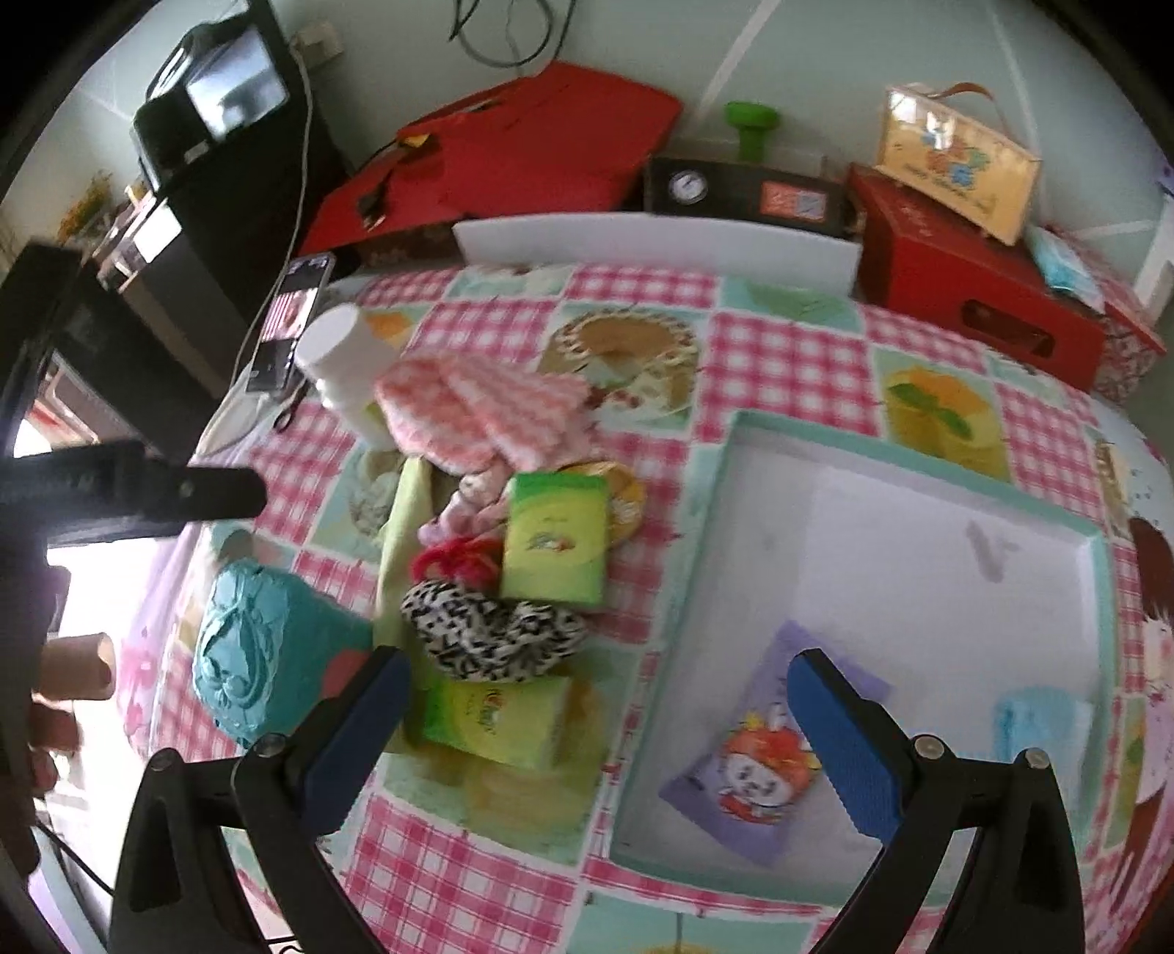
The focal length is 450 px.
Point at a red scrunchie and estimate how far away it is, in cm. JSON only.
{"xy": [458, 561], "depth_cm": 19.7}
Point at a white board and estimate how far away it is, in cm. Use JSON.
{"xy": [660, 242], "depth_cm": 35.3}
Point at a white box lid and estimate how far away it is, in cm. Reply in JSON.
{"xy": [917, 587], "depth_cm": 19.7}
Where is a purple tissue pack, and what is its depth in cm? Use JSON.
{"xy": [748, 763], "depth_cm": 16.1}
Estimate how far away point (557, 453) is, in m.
0.247
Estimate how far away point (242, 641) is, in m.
0.146
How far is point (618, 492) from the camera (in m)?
0.235
